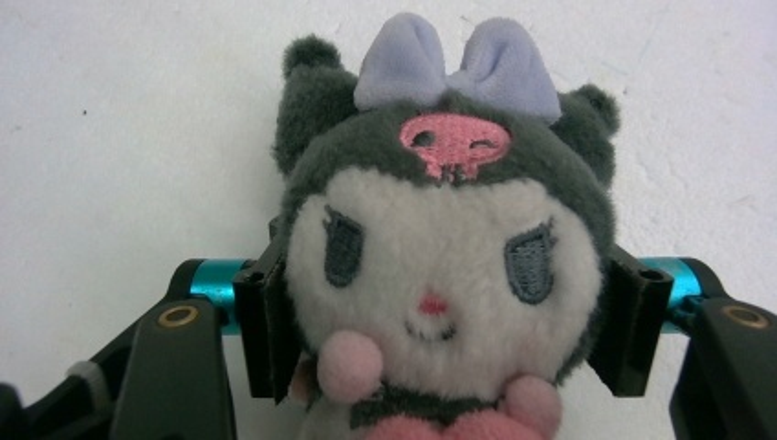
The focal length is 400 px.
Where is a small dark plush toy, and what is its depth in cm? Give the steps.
Pixel: (446, 217)
Edges: (281, 227), (612, 227)
Size in the image = 612 − 281 = 331 px
True size ≈ 5.0 cm
Depth = focal length × true size / size in the image = 400 × 5.0 / 331 = 6.0 cm
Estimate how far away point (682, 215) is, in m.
0.13
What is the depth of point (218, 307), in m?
0.07
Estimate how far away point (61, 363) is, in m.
0.10
